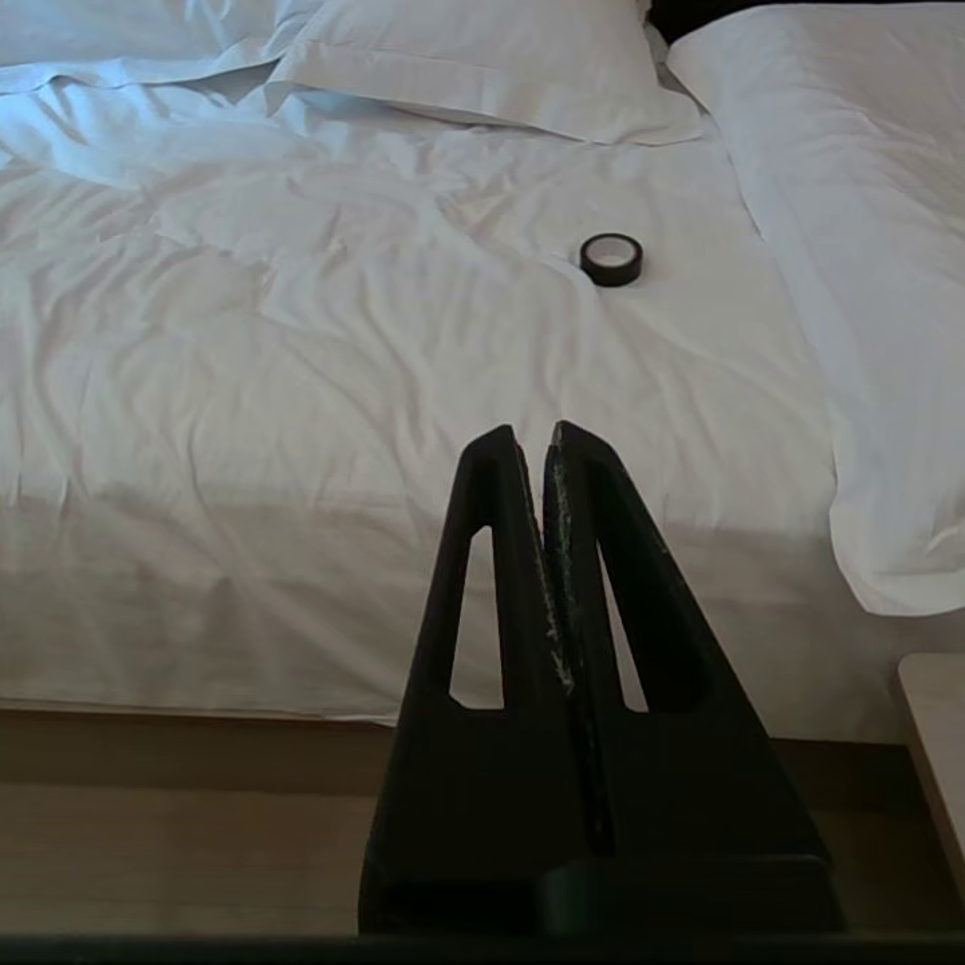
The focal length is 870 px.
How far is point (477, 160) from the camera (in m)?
0.940
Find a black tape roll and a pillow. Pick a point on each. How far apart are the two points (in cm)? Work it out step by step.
Black tape roll: at (610, 256), depth ≈ 77.9 cm
Pillow: at (503, 62), depth ≈ 97.1 cm
Gap across the image ≈ 28.4 cm
Depth gap = 97.1 - 77.9 = 19.2 cm
Straight-line distance = √(gap across the image² + depth gap²) = √(28.4² + 19.2²) = 34.3 cm
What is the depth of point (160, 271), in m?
0.766
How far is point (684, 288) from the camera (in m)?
0.754
